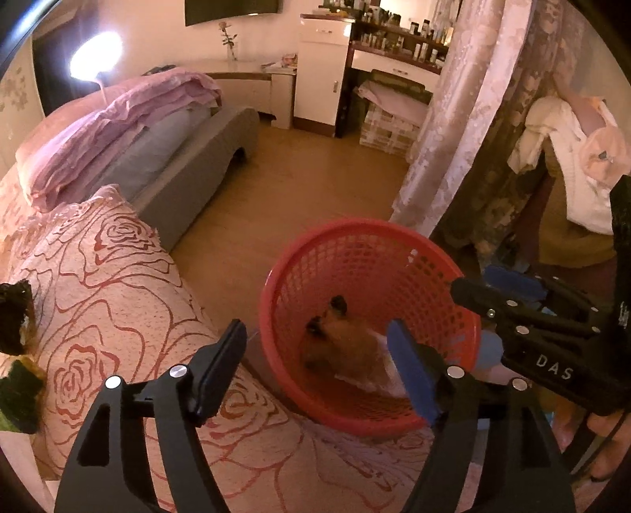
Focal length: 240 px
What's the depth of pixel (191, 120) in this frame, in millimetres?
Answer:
772
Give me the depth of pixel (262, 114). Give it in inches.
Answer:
56.1
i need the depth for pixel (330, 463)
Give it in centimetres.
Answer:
9.8
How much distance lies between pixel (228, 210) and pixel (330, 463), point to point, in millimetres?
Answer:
1020
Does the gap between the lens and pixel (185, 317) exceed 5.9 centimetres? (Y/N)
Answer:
Y
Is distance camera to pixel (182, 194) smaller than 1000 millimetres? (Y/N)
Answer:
Y
